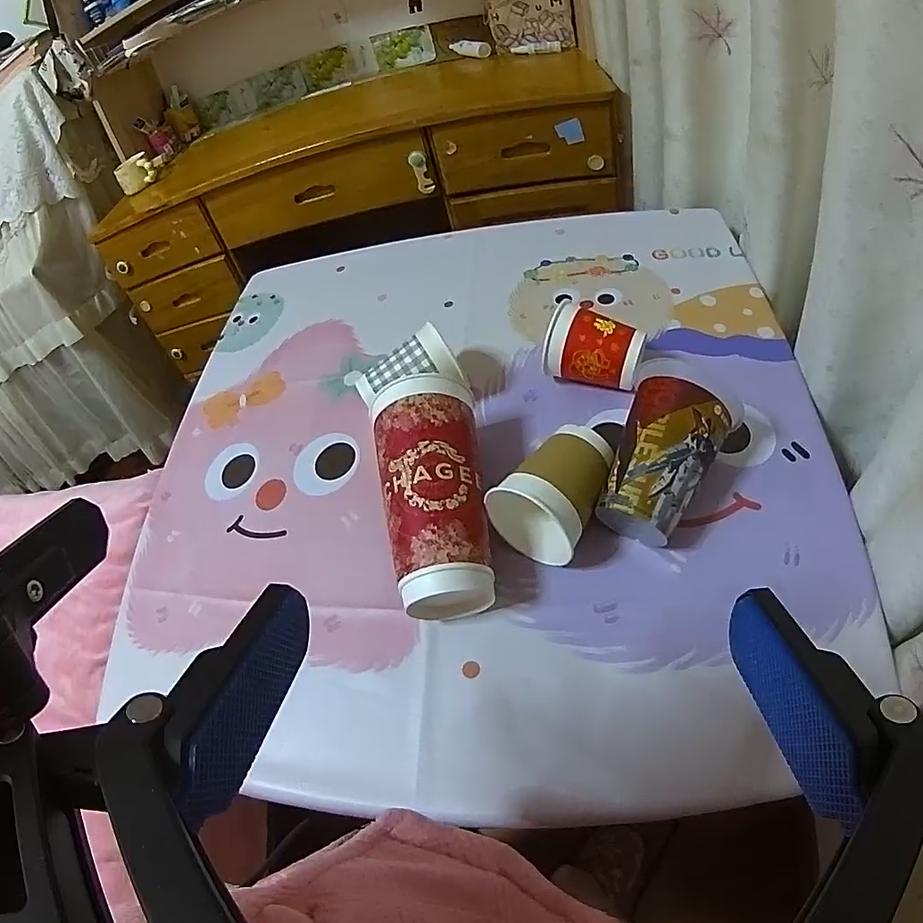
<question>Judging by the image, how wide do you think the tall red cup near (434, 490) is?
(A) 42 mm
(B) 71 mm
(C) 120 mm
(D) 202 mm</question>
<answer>B</answer>
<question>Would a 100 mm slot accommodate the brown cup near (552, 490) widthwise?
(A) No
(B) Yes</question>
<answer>B</answer>
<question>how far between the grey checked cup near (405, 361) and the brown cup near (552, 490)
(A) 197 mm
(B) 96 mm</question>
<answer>A</answer>
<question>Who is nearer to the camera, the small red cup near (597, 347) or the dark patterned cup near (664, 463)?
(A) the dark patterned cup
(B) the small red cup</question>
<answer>A</answer>
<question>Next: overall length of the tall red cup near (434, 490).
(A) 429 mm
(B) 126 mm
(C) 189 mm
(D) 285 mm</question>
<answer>C</answer>
